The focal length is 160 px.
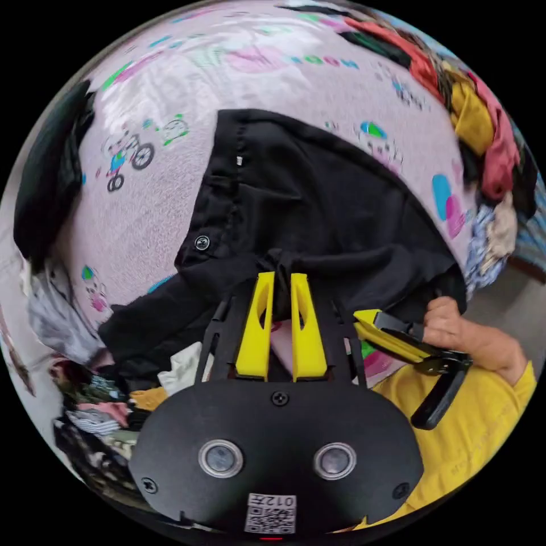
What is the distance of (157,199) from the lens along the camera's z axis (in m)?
0.220

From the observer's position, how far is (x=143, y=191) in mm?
211

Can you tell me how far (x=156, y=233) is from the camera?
23.4 centimetres

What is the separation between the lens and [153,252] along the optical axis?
240 mm

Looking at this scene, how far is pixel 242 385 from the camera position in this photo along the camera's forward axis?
50 millimetres

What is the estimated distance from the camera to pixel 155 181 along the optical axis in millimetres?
210

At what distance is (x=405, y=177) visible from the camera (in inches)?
9.96

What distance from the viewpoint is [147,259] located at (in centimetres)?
24.1
